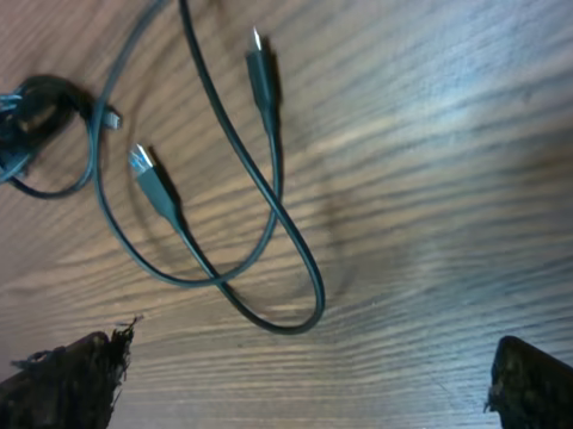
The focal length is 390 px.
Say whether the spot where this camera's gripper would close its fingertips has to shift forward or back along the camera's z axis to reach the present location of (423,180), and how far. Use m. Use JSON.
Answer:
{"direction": "forward", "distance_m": 0.054}

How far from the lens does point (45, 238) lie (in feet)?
0.936

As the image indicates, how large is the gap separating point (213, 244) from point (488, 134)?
14.2cm

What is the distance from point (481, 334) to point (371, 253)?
55 millimetres

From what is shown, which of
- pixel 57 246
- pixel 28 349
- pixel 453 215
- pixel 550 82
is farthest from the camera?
pixel 28 349

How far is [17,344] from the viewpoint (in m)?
0.346

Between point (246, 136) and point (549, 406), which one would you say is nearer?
point (549, 406)

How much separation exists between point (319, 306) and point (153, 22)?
0.158 meters

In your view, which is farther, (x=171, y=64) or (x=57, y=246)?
(x=57, y=246)

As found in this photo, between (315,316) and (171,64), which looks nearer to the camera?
(315,316)

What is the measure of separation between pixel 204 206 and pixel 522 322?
0.507 feet

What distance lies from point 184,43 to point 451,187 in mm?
140

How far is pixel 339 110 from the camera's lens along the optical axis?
0.520ft

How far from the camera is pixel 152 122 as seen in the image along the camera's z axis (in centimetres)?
20.9

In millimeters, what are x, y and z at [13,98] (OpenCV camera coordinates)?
(-156, -67, 230)

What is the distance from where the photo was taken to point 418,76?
0.140 m

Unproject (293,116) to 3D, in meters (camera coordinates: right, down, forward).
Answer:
(0.003, -0.043, 0.169)

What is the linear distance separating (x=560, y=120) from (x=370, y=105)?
0.216ft

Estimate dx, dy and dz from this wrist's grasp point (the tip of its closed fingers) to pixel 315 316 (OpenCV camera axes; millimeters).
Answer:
(7, 8, 67)

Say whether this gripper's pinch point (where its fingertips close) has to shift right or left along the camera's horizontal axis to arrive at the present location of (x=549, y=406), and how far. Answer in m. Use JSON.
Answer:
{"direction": "right", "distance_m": 0.046}

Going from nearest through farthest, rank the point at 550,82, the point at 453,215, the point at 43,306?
the point at 550,82
the point at 453,215
the point at 43,306

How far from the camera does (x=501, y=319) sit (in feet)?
0.483

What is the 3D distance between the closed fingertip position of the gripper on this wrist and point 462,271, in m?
0.086

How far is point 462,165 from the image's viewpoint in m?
0.141

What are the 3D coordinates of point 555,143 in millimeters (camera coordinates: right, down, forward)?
(91, -24, 125)

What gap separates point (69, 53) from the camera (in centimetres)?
22.7

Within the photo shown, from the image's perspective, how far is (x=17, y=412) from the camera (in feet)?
0.214
